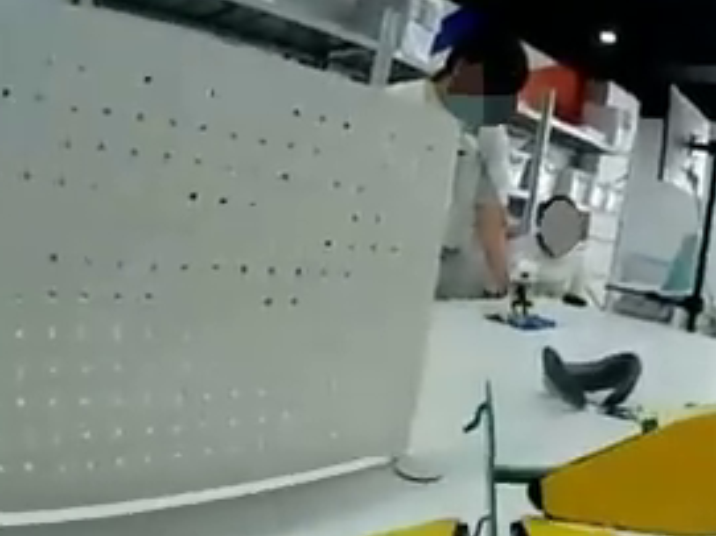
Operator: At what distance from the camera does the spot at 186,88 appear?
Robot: 38.5 centimetres or so.
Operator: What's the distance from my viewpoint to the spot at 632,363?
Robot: Roughly 84.0 centimetres.
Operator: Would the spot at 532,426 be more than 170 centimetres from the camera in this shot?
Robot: no
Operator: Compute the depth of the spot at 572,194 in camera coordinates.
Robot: It's 412.7 centimetres away.
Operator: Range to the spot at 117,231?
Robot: 37.7 centimetres.
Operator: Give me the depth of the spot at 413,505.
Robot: 49.7 centimetres or so.
